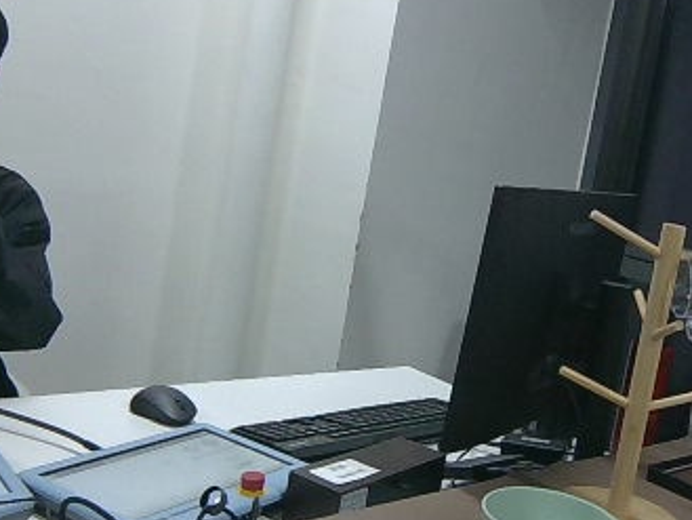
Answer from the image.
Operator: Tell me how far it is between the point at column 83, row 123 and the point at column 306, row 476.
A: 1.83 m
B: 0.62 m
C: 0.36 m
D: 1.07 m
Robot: A
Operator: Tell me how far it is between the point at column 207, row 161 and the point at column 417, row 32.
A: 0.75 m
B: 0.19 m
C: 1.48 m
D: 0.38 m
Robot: A
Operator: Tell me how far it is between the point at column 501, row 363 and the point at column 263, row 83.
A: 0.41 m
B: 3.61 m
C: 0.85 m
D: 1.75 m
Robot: D
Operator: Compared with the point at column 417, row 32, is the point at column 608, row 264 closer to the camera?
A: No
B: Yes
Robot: B
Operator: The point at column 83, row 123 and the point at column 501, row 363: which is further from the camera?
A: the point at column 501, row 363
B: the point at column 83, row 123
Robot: B
